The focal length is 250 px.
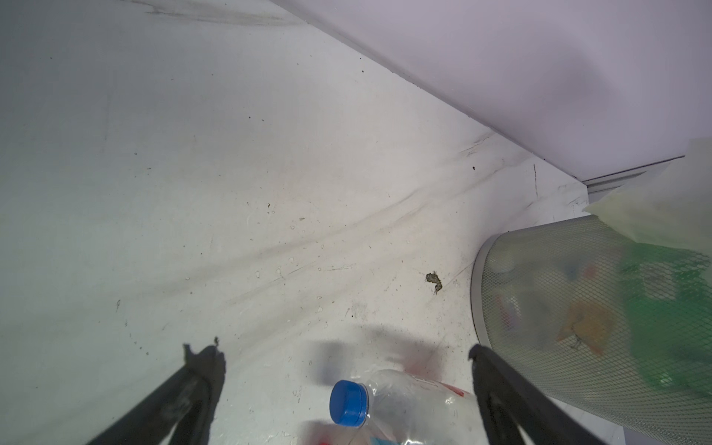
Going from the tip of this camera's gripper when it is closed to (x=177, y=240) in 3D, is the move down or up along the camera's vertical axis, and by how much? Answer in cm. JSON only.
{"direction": "up", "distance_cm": 3.4}

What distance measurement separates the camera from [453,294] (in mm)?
346

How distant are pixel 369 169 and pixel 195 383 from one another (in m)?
0.26

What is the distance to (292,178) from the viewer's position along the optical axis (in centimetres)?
25.6

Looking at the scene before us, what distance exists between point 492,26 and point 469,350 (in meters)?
0.41

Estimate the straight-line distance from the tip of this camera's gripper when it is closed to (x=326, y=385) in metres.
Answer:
0.18

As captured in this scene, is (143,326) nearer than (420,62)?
Yes

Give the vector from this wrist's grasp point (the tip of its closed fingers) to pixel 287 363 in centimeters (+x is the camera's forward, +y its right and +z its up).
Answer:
(13.1, -5.7, -7.2)

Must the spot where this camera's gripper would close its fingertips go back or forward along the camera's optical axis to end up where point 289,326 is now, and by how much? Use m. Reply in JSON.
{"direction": "forward", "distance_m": 0.137}

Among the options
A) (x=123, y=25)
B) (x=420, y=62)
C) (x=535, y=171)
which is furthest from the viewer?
(x=535, y=171)

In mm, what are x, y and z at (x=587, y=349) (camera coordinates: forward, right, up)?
(257, 244, -126)

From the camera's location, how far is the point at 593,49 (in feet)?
1.12

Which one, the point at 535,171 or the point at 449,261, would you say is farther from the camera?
the point at 535,171

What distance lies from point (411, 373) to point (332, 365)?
104mm

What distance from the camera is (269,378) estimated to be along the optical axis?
0.22m

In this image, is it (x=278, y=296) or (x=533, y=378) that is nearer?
(x=278, y=296)

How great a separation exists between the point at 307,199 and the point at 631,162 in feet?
2.55

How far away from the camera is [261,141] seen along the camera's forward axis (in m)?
0.25

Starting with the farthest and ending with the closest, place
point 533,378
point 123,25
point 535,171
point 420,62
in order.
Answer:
point 535,171 → point 420,62 → point 533,378 → point 123,25

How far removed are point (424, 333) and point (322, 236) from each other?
0.570 feet

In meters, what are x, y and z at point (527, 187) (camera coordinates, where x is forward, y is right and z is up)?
(0.500, 0.354, 0.059)

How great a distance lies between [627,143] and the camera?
518mm

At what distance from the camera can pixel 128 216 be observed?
0.617 ft

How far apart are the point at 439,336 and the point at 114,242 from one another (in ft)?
1.12

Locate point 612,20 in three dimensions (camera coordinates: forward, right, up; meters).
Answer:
(0.304, 0.320, 0.226)

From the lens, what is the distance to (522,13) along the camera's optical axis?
1.006ft

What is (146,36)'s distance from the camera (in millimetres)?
213
